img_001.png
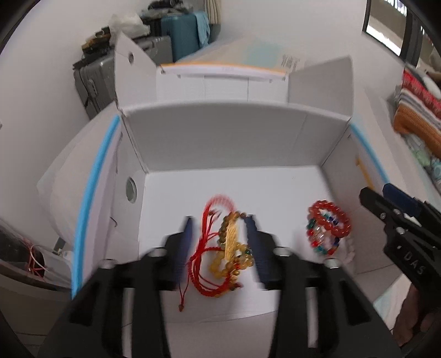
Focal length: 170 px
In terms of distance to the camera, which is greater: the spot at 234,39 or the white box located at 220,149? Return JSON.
{"answer": "spot at 234,39"}

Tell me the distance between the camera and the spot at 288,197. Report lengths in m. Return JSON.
{"answer_m": 0.251}

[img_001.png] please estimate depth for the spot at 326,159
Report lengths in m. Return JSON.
{"answer_m": 0.277}

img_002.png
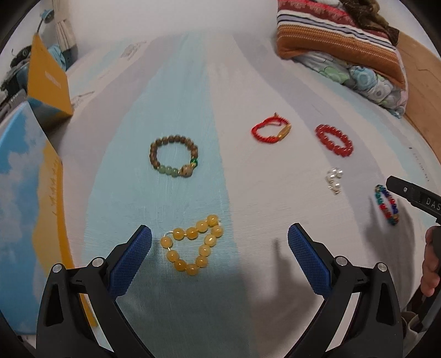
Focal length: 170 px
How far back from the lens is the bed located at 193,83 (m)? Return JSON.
{"answer_m": 0.322}

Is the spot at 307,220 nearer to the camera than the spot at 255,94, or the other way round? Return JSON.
{"answer": "spot at 307,220"}

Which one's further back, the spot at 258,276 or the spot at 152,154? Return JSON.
{"answer": "spot at 152,154"}

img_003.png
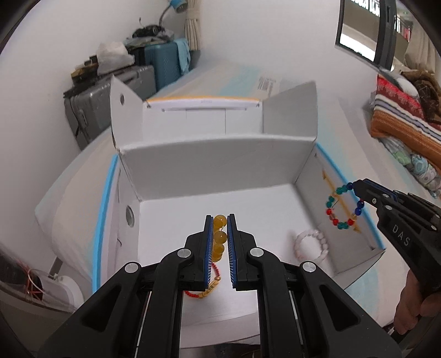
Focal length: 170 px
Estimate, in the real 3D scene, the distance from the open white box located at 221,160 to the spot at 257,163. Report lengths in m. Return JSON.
{"answer_m": 0.066}

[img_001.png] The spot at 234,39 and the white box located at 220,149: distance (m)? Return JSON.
{"answer_m": 1.071}

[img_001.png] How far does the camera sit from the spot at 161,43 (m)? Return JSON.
{"answer_m": 0.555}

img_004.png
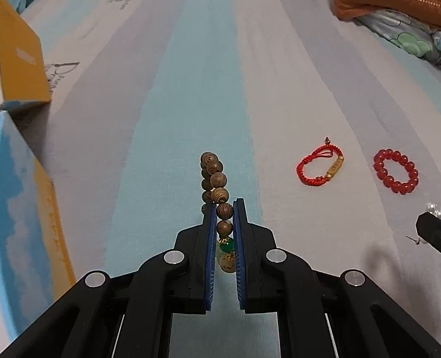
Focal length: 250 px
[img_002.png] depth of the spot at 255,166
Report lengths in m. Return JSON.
{"answer_m": 0.182}

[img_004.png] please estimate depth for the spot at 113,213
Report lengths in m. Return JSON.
{"answer_m": 0.239}

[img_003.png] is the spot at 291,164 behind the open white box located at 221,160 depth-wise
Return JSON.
{"answer": true}

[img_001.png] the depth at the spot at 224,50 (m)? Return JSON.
{"answer_m": 0.713}

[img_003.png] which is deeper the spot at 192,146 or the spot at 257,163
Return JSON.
{"answer": "spot at 257,163"}

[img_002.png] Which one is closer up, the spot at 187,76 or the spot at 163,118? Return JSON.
{"answer": "spot at 163,118"}

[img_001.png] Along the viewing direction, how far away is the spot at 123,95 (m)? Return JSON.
{"answer_m": 0.169}

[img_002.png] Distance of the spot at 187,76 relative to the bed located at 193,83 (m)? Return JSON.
{"answer_m": 0.053}

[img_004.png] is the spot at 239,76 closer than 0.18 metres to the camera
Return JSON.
{"answer": false}

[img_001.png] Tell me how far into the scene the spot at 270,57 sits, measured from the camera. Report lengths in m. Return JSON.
{"answer_m": 0.707}

